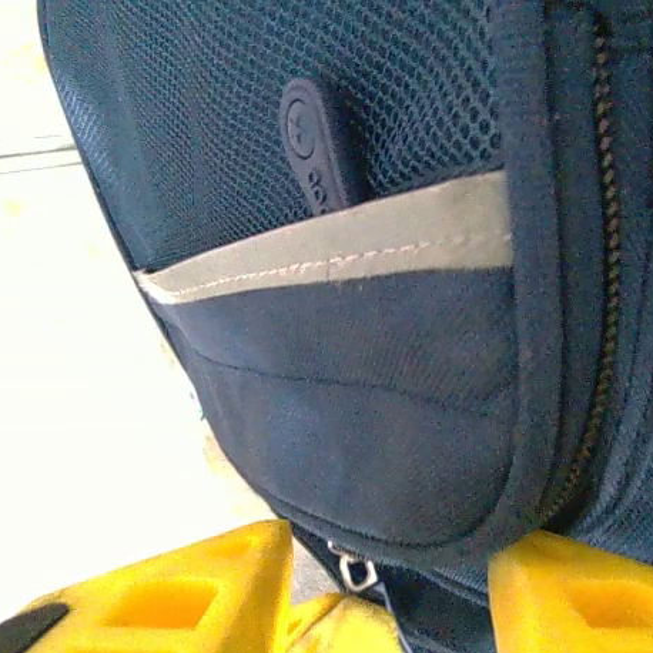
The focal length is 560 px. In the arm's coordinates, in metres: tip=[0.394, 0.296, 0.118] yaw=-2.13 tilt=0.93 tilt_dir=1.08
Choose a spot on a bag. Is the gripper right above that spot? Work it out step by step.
Bag: pixel (566, 328)
Spot straight below the gripper: (409, 537)
Error right in the picture ≈ 0.019 m
Error up in the picture ≈ 0.046 m
Picture right, in the arm's axes = (cos(yaw), sin(yaw)) = (cos(-2.13), sin(-2.13)) = (-0.531, -0.848)
Picture up, in the arm's axes = (-sin(yaw), cos(yaw)) = (0.848, -0.531)
Move = error right × picture right + error up × picture up = 0.019 × (-0.531, -0.848) + 0.046 × (0.848, -0.531) = (0.029, -0.041) m
Goal = tip + move = (0.394, 0.296) + (0.029, -0.041) = (0.423, 0.255) m
Distance to move = √(0.029² + (-0.041)²) = 0.050 m
Lined up (within 0.02 m)? 0.050 ≥ 0.02, so no
